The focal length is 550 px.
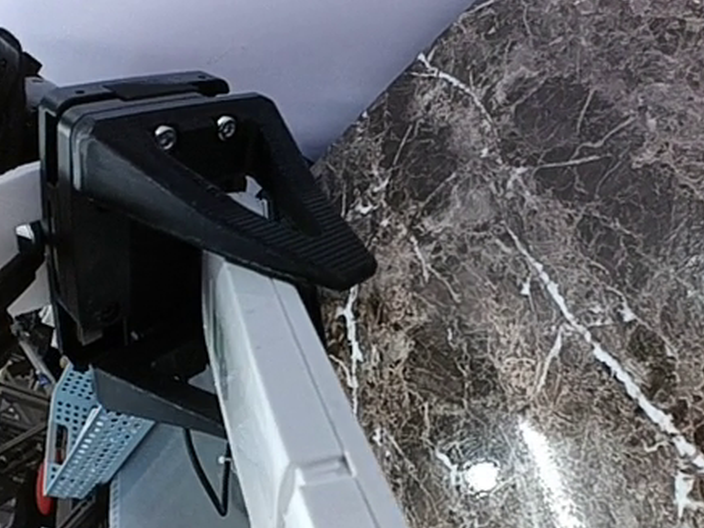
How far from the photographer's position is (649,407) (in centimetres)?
23.3

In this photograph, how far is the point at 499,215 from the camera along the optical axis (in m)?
0.36

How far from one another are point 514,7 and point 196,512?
0.57 meters

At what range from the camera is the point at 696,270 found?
241 millimetres

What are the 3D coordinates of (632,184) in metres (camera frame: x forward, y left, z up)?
(0.289, -0.160, 0.047)

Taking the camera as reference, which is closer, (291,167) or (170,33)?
(291,167)

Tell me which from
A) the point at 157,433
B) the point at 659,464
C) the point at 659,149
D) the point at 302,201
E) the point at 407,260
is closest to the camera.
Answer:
the point at 302,201

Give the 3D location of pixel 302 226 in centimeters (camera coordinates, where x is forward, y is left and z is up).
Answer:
(14.3, 1.3, 1.0)

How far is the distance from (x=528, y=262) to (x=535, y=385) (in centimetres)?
7.8

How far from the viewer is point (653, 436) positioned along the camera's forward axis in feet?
0.74

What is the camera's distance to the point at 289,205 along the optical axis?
15.0 centimetres

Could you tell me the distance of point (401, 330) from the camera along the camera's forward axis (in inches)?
15.39

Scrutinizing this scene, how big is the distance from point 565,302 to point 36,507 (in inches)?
132.75

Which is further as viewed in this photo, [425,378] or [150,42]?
[150,42]

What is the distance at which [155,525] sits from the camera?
22.25 inches

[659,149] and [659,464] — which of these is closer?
[659,464]

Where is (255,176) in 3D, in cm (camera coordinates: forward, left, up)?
(16.6, 2.9, 2.7)

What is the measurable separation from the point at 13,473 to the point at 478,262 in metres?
3.45

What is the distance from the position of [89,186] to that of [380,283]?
31.2cm

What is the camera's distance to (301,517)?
3.11 inches

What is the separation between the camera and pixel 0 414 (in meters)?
2.88

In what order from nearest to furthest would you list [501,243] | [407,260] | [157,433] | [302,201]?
[302,201] → [501,243] → [407,260] → [157,433]

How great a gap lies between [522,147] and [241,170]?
26.0 cm
